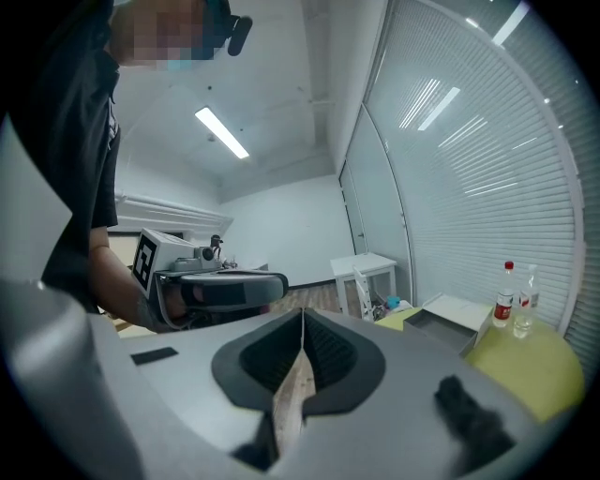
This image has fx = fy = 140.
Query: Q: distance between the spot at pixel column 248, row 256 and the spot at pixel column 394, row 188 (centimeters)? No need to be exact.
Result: 329 cm
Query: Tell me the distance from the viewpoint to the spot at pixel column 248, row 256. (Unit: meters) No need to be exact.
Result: 3.42 m
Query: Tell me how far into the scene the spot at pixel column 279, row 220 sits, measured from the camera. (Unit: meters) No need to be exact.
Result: 3.33 m
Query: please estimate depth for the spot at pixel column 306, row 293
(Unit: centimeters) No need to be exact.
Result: 291 cm
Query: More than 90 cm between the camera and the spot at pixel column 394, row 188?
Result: yes
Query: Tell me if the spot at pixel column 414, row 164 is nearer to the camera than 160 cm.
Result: yes
